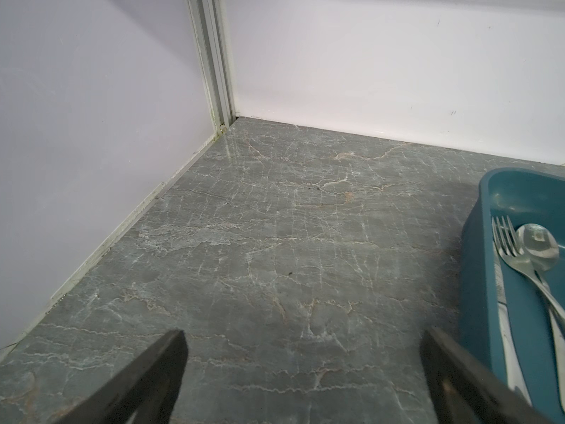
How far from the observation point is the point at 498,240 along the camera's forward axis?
0.774ft

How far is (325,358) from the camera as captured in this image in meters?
0.17

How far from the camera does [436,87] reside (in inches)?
13.72

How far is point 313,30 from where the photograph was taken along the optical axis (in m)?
0.36

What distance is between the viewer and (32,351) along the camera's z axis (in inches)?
7.47

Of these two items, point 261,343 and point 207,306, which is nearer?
point 261,343

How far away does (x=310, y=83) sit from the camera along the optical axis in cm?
40.2

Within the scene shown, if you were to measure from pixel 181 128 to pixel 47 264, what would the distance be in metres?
0.23

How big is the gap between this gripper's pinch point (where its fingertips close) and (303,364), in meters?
0.09

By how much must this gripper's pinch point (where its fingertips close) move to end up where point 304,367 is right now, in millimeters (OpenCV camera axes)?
(11, 54, 75)

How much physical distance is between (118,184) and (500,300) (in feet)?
1.36

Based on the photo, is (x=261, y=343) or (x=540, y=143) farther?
(x=540, y=143)

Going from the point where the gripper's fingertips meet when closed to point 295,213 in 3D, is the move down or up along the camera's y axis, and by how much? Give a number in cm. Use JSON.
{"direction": "up", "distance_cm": 4.8}

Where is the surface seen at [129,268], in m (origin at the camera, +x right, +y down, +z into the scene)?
(-0.143, 0.049, 0.235)

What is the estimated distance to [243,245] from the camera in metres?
0.25

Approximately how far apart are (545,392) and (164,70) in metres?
0.48

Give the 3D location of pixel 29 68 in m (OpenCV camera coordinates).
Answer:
(-0.211, -0.112, 0.213)

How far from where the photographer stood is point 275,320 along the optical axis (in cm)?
19.4

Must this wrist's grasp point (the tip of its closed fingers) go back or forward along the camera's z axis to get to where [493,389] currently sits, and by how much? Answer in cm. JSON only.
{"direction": "back", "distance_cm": 4.0}

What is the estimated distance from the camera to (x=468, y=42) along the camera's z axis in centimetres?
30.9

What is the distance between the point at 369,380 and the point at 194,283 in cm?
15.9

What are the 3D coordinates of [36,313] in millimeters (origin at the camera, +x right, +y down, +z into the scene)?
(-237, 91, 248)

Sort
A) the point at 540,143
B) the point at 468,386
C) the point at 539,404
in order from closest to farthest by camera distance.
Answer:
the point at 468,386 → the point at 539,404 → the point at 540,143

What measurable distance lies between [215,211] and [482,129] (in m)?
0.43

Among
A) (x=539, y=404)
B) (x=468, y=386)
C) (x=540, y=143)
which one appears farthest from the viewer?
(x=540, y=143)

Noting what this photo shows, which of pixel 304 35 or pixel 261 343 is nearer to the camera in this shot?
pixel 261 343

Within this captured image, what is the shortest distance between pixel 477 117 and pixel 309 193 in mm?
304
